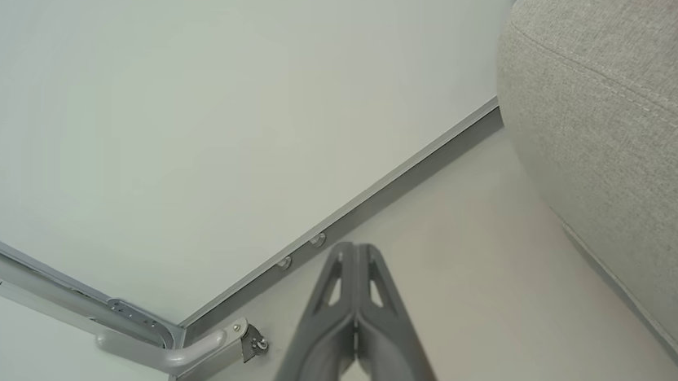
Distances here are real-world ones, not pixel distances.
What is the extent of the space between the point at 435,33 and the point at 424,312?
42.7cm

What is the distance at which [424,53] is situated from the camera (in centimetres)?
63.6

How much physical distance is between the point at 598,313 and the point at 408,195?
405 mm

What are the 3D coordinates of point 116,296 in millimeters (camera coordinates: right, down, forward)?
(-471, 226, 830)

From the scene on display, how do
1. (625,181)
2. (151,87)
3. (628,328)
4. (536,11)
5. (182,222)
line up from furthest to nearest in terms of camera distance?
(182,222) > (151,87) > (628,328) > (536,11) > (625,181)

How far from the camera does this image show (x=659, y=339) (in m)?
0.40

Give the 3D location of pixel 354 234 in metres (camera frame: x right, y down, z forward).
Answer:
(0.032, 0.093, 0.839)

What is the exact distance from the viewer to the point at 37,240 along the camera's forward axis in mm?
721

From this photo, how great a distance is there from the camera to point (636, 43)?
9.16 inches

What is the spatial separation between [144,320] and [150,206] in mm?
313

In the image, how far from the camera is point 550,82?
29.8cm

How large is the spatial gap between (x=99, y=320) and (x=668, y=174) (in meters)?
0.92

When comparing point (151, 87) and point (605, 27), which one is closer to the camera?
point (605, 27)

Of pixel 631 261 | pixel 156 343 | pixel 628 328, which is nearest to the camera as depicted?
pixel 631 261

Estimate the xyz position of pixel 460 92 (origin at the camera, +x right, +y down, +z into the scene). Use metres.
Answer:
(0.203, -0.163, 0.681)

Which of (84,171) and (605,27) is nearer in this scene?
(605,27)

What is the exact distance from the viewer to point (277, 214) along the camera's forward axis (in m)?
0.77

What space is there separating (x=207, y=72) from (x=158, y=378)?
0.59m

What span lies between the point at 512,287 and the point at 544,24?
36.1 cm

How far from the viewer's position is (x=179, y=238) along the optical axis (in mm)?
769

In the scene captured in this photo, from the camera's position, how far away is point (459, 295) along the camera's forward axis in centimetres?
59.0

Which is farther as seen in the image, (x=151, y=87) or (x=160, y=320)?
(x=160, y=320)

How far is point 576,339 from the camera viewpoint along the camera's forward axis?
454mm
